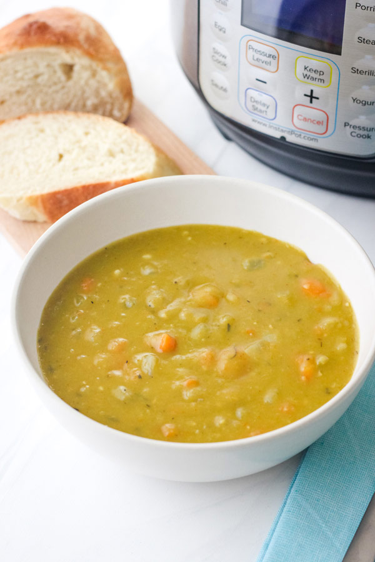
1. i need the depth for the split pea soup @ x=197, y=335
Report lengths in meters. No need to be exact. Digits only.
0.46
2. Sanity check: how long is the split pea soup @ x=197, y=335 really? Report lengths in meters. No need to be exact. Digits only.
0.14
